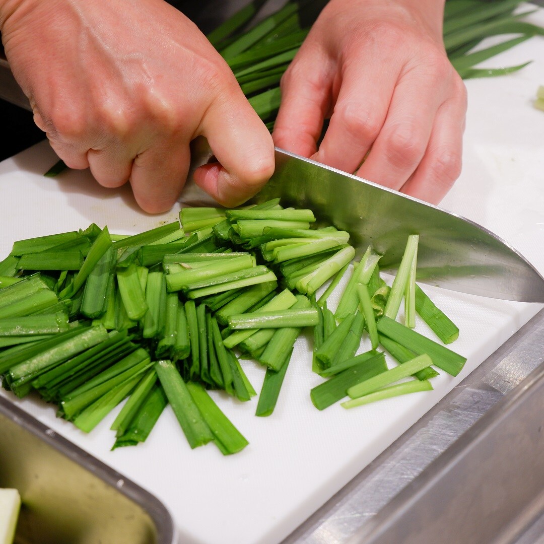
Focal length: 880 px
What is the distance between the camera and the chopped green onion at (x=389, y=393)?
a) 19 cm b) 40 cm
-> b)
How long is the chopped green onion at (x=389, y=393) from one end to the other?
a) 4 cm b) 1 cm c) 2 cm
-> a)
